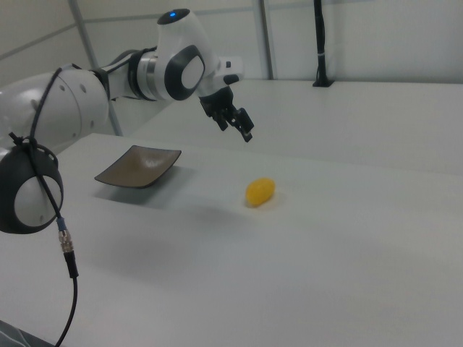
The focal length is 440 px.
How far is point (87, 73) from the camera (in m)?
0.694
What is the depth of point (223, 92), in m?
0.981
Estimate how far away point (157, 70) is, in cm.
83.4
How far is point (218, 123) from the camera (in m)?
1.115
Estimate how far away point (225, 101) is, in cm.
99.4
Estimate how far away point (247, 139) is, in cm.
107.0
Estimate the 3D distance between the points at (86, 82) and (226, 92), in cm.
38.2
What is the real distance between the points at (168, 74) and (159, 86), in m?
0.031
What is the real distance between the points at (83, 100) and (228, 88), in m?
0.406
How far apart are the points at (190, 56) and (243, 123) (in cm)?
22.3
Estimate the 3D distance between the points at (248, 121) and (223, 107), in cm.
6.9
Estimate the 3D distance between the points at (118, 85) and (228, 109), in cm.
25.9
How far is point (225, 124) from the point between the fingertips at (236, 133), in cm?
4.5
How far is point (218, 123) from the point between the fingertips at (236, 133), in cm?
5.3
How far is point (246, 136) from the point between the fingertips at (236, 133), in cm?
5.4
